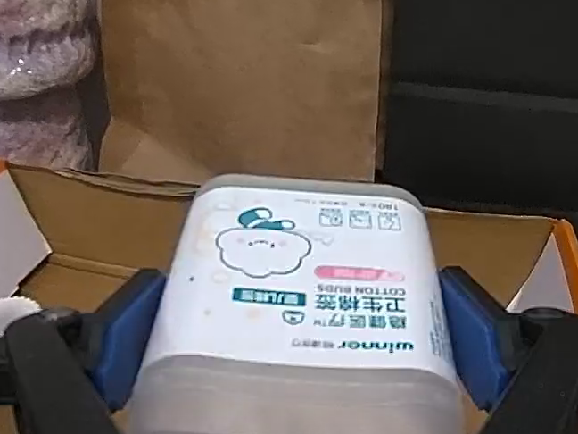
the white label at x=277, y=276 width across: 0.052 meters
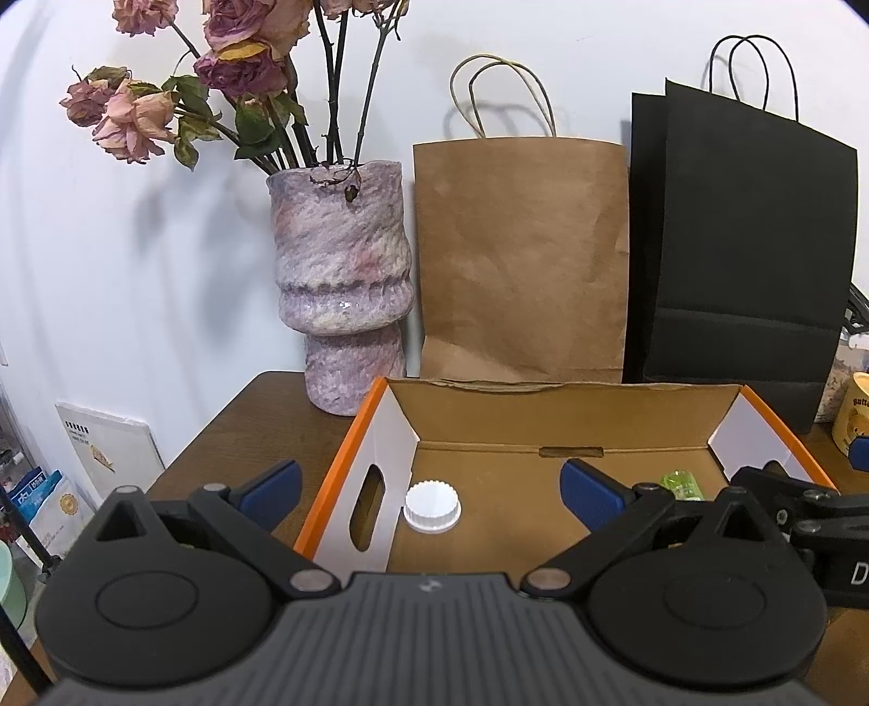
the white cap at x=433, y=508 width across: 0.039 meters
